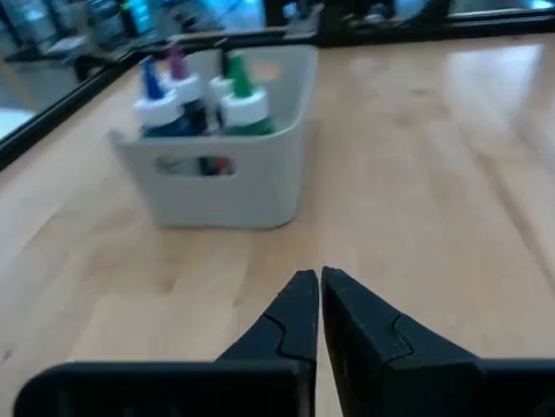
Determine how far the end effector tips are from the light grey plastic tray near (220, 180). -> 6.2 inches
